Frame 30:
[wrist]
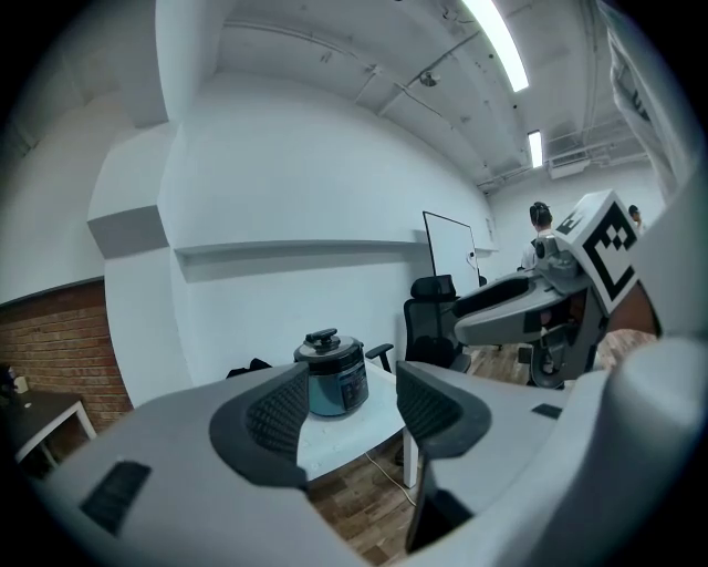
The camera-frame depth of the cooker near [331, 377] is 0.45 metres.
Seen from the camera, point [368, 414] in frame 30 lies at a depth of 0.46 metres.
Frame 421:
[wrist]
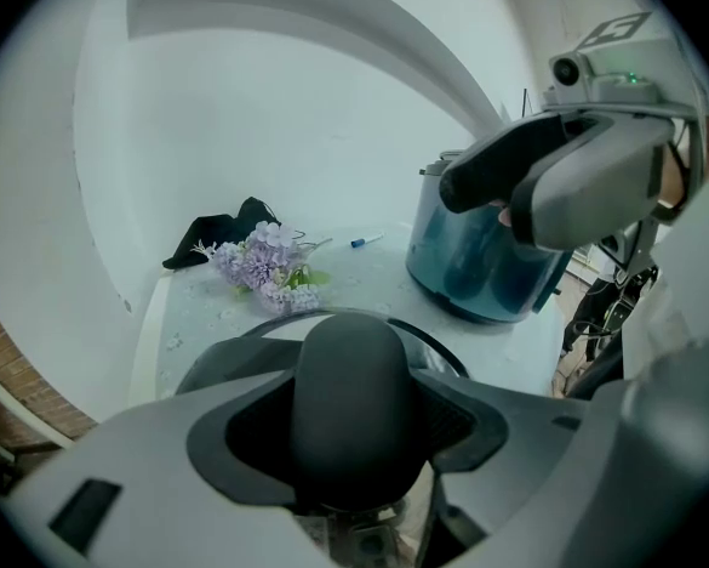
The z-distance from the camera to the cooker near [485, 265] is 0.19 metres.
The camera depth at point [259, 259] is 0.22 metres.
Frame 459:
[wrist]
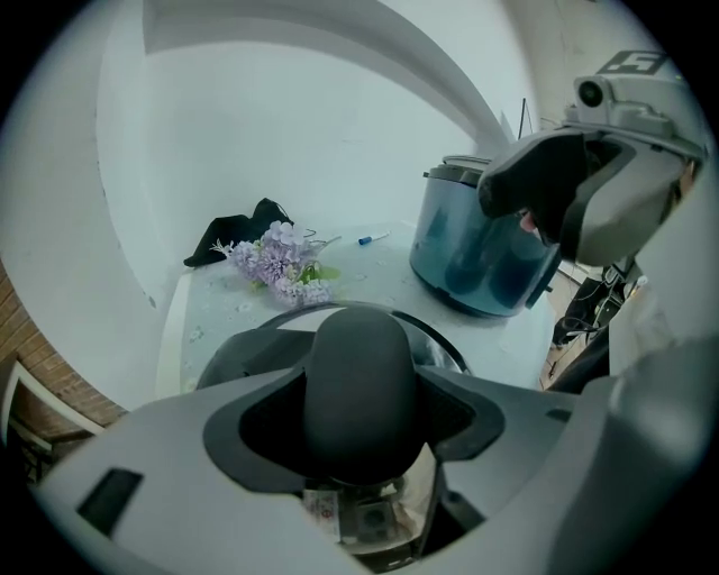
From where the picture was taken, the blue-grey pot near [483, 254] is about 0.18 metres away.
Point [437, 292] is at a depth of 0.25 metres.
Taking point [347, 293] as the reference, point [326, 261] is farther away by 0.08 metres.
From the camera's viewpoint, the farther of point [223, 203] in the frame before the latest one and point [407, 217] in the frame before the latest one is point [407, 217] in the frame before the latest one.
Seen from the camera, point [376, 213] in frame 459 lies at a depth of 0.69 metres.
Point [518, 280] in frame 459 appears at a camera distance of 0.18 metres.
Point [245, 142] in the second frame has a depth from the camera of 0.34 metres.
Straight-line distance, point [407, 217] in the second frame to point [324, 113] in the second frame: 0.60 metres.
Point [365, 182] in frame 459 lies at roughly 0.59 metres from the camera.
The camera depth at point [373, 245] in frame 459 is 0.44 metres.
